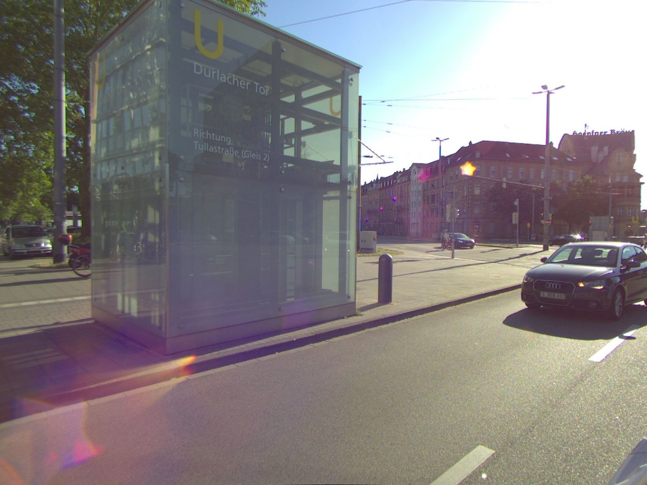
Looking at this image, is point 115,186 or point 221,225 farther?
point 115,186

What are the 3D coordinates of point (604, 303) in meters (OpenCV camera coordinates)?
(5.04, 1.06, 7.06)

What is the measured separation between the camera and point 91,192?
6.49 meters

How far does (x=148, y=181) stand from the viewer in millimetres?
4969

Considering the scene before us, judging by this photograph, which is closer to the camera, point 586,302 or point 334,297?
point 334,297

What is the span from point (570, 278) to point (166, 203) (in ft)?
23.1

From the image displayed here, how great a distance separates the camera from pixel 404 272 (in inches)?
602

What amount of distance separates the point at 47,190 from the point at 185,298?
150ft

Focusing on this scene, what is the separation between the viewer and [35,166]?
56.1 ft

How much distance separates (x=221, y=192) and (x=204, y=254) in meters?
0.79

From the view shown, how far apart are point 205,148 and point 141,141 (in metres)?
0.88

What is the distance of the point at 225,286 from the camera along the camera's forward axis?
519 centimetres

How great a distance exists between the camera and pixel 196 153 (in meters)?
4.86

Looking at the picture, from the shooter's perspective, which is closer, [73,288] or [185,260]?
[185,260]

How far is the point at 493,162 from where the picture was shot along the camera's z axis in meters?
77.8

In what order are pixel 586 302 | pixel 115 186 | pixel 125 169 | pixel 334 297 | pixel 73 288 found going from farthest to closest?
pixel 73 288, pixel 586 302, pixel 334 297, pixel 115 186, pixel 125 169

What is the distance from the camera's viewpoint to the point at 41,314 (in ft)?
24.3

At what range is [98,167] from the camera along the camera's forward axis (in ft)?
20.8

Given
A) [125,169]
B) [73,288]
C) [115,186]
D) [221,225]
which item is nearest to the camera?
[221,225]

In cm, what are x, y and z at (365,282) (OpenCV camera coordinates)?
(125, 112, 1179)

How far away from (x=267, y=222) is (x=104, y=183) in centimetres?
260

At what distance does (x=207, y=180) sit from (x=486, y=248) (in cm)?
3329

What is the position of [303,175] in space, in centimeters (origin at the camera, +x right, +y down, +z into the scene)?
(-30, -97, 607)
